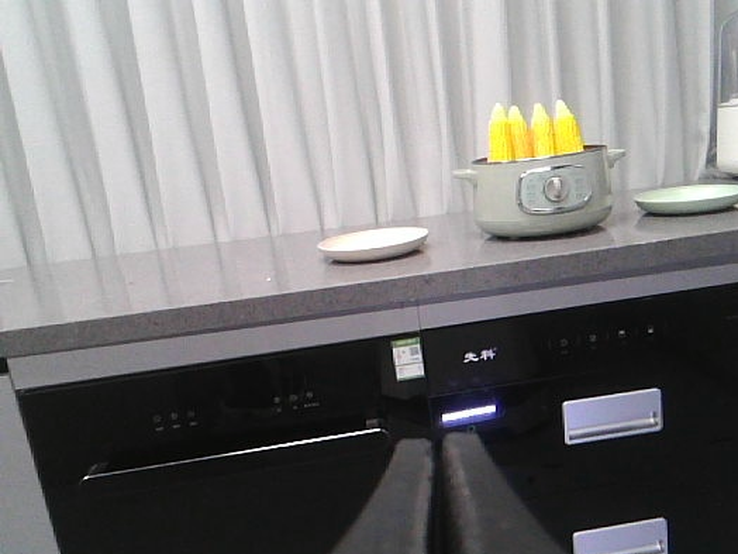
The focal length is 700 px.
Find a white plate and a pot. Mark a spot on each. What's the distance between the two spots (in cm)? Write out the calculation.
White plate: pixel (335, 250), depth ~ 126.7 cm
Pot: pixel (558, 193), depth ~ 120.4 cm
Offset in the image plane ~ 40.1 cm
Depth offset = 126.7 - 120.4 = 6.3 cm
Total distance = sqrt(offset in the image plane**2 + depth offset**2) = sqrt(40.1**2 + 6.3**2) = 40.6 cm
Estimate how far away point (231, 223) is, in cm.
170.5
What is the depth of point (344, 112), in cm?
166.6
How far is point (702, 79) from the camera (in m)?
1.747
